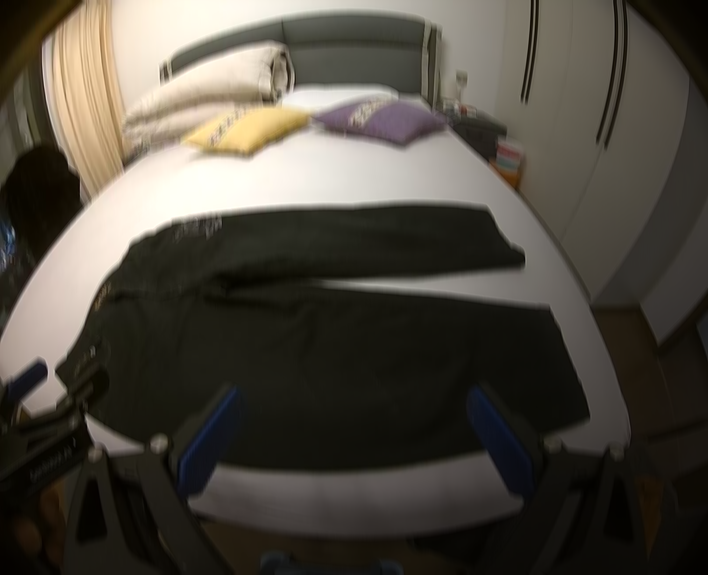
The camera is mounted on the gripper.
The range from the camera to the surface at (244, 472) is 0.21 metres.
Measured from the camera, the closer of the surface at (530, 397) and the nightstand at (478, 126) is the surface at (530, 397).
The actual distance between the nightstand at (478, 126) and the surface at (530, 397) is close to 2.06 metres.
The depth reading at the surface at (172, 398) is 0.25 metres.
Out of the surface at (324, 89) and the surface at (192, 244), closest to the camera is the surface at (192, 244).
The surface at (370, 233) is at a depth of 0.42 metres.
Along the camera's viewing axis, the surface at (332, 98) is 1.30 metres out.
